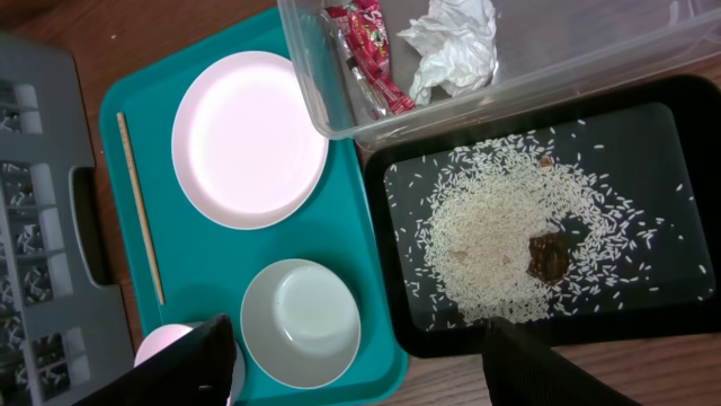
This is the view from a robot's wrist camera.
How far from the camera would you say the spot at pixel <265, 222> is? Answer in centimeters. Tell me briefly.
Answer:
About 38.1 cm.
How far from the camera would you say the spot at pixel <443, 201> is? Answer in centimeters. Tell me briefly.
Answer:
About 34.6 cm.
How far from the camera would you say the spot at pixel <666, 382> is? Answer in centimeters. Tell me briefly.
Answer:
About 29.8 cm.
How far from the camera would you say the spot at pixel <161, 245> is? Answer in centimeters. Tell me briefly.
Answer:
About 43.7 cm.
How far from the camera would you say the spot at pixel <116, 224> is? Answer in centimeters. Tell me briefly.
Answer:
About 45.9 cm.
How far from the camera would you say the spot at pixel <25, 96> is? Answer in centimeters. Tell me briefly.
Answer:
About 41.9 cm.
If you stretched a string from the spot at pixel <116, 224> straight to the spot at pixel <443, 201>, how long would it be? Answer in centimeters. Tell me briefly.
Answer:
It's about 40.3 cm.
